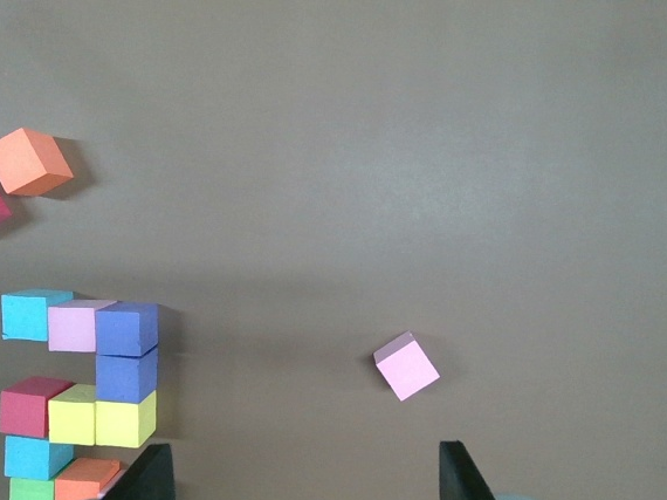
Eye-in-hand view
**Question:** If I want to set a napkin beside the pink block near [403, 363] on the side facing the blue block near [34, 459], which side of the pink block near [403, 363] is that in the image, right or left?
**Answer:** Left

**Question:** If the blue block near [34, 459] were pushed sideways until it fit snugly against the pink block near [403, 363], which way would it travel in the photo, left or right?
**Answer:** Right

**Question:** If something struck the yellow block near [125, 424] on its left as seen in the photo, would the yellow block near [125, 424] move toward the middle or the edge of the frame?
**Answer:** The middle

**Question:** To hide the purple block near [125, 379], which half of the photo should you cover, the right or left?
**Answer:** Left

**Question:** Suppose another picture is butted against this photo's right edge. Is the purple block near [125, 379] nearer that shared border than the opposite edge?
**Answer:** No

